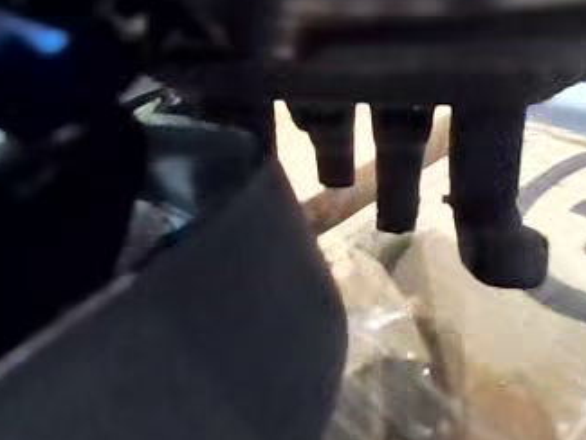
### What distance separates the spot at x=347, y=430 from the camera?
~14.0 centimetres.

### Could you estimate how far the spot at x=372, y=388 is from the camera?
~14.6 centimetres.

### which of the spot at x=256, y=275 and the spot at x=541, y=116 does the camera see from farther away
The spot at x=541, y=116.

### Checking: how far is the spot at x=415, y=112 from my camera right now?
~11.1 centimetres.

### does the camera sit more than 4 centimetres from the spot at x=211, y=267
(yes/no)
Yes.

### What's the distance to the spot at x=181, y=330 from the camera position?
~5.9 centimetres.

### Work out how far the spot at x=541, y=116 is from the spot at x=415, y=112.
~20.3 centimetres.

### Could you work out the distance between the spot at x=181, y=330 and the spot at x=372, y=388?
~9.9 centimetres.

